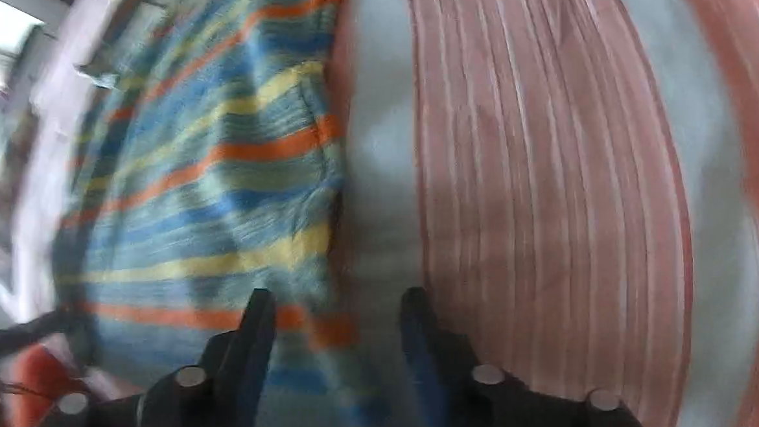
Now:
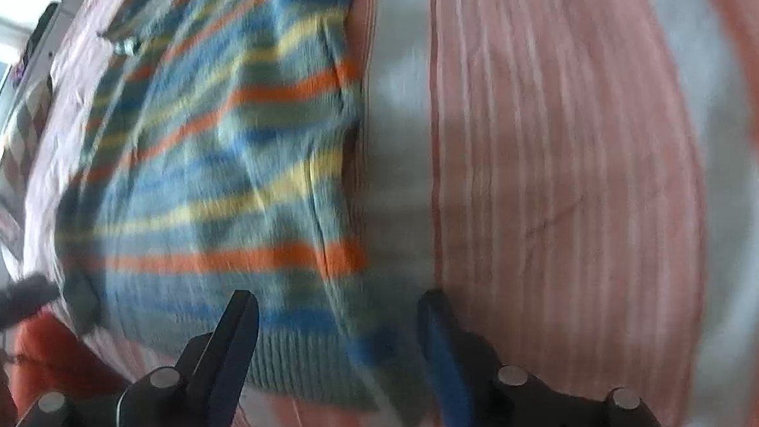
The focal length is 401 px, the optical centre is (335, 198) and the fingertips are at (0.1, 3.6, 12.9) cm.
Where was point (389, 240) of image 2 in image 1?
[378, 306]
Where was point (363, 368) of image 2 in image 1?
[361, 425]
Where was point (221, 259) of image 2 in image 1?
[213, 316]
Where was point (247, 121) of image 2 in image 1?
[230, 179]
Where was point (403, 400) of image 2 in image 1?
out of view
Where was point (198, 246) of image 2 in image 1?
[190, 301]
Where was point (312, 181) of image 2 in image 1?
[300, 252]
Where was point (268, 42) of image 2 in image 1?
[246, 91]
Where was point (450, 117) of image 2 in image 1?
[437, 183]
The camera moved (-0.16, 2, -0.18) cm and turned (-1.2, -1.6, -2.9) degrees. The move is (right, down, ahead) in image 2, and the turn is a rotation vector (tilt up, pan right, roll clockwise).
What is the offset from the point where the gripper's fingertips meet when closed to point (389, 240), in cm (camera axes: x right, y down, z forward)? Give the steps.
In image 1: (378, 306)
Lens distortion: small
Without the rotation = (378, 306) rotated by (1.2, 1.6, 2.9) degrees = (384, 300)
Disparity in y = 300 - 240 = 60 px
Pixels from centre = 300 - 198 = 102 px
Depth = (focal length * move down - pixels from centre * move ahead) / disparity = (401 * 2 - 102 * (-0.18)) / 60 = (802 - (-18.36)) / 60 = 820.36 / 60 = 13.7 cm
Right of the camera = (x - centre x) * depth / focal length = (389 - 335) * 13.7 / 401 = 1.8 cm
Down from the camera = (y - centre y) * depth / focal length = (240 - 198) * 13.7 / 401 = 1.4 cm
From the fingertips = (right, down, depth) - fingertips = (1.8, 1.4, 13.7) - (0.1, 3.6, 12.9) = (1.7, -2.2, 0.8) cm
Would closing now pinch that exact spot? no
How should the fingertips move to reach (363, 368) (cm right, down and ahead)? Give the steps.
In image 1: (361, 425)
Lens distortion: too large to triangulate
Depth ≈ 12.7 cm
Right of the camera ≈ 0.9 cm
Down from the camera ≈ 5.8 cm
From the fingertips = (right, down, depth) - fingertips = (0.9, 5.8, 12.7) - (0.1, 3.6, 12.9) = (0.8, 2.2, -0.2) cm
Would closing now pinch that exact spot? no
